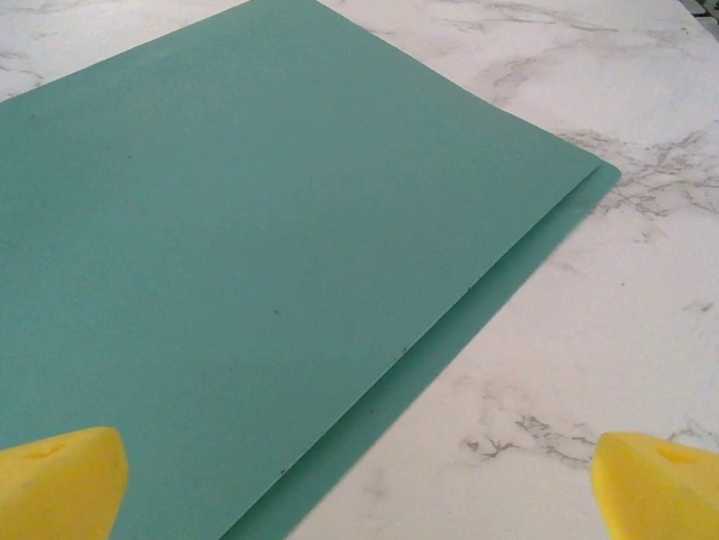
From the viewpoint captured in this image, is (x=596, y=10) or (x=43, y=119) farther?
(x=596, y=10)

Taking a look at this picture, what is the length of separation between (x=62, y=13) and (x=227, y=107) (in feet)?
0.652

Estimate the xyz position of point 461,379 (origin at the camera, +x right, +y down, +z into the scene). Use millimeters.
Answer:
(35, 37, 163)

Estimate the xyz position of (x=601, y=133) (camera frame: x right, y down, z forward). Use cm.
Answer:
(12.7, -7.1, 24.7)

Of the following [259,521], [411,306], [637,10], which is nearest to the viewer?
[259,521]

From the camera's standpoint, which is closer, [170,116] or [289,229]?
[289,229]

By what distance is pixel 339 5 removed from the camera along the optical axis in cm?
33.8

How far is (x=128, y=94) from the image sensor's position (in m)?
0.244

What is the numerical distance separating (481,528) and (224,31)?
288mm

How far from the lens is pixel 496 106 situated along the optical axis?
0.262m

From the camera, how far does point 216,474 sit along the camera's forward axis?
14.4 cm

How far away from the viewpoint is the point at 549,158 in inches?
9.16

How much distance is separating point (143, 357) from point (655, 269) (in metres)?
0.201

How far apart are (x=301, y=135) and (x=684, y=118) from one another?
0.675ft

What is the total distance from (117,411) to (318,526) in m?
0.076

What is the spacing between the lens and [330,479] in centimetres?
14.3

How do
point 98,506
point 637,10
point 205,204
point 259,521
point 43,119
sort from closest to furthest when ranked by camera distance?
point 98,506 → point 259,521 → point 205,204 → point 43,119 → point 637,10

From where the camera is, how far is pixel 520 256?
0.644 ft

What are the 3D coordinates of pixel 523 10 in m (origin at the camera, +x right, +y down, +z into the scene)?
(0.115, -0.183, 0.332)

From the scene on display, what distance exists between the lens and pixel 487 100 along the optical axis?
26.5cm

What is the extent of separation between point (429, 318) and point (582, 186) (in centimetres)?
10.7

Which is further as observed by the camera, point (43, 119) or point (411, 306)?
point (43, 119)

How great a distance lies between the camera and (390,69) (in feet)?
0.889
